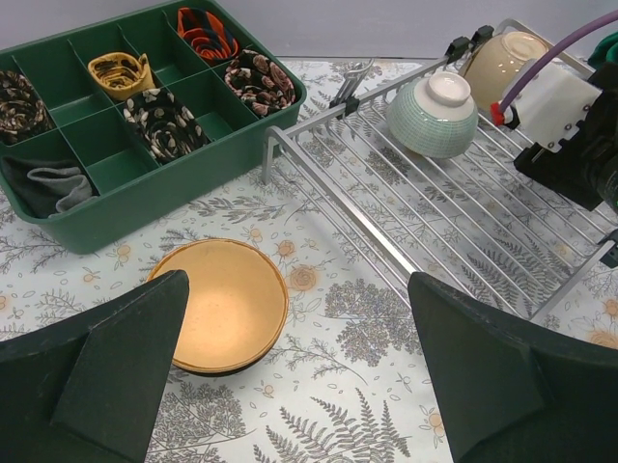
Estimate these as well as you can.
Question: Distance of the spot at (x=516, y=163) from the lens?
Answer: About 39.0 centimetres from the camera.

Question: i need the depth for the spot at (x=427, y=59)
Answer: Its depth is about 62.4 centimetres.

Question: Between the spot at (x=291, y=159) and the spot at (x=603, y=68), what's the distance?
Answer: Best guess: 31.6 centimetres.

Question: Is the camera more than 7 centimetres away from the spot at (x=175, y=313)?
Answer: Yes

